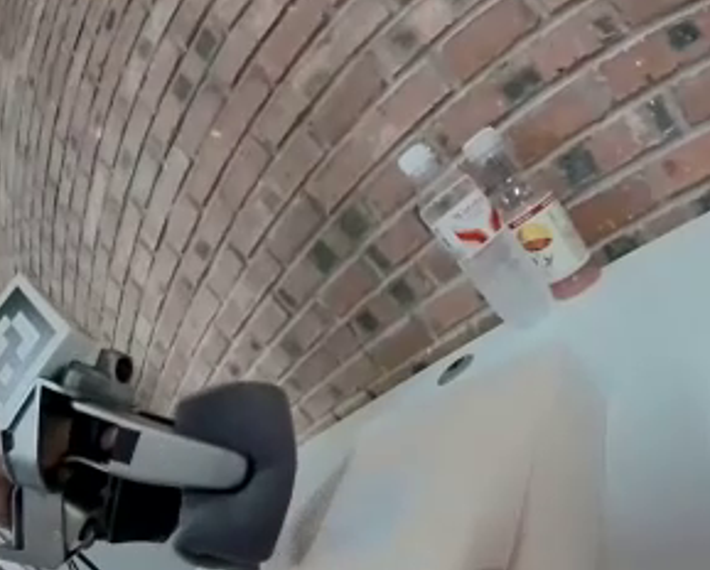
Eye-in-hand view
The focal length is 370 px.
Let me check the distance from pixel 187,283 to pixel 703,224. Answer in centimeters. Digits only.
83.9
Let me check the distance from pixel 701,136 to pixel 394,377. Answer in centimeters. Digits only.
55.7
Let me check the distance from pixel 332,323 to pixel 165,237. Answer in centimeters. Digits only.
38.4
i need the depth for pixel 165,237
Answer in centimeters. Digits only.
75.6
Looking at this photo, what's the depth of pixel 187,283, in centimeters? Digits only.
78.0
Determine whether pixel 394,377 or pixel 703,224 is closer to the camera.
pixel 703,224
Which sits further from the lens, pixel 332,323 or pixel 308,151?
pixel 332,323
